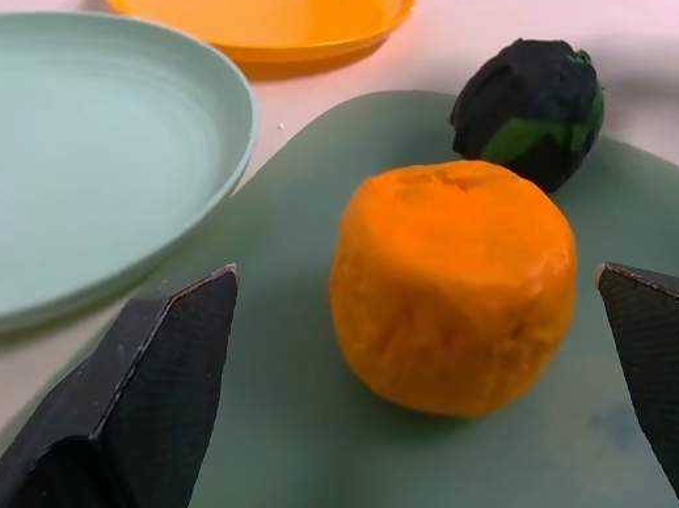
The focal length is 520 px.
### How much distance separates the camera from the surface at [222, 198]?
18.0 centimeters.

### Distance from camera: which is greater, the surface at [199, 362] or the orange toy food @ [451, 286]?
The orange toy food @ [451, 286].

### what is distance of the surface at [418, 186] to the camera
13.5 centimeters.

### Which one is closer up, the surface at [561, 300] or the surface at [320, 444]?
The surface at [561, 300].

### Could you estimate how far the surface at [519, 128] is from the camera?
18.5 centimeters.

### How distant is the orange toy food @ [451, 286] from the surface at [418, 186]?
3.4 centimeters.

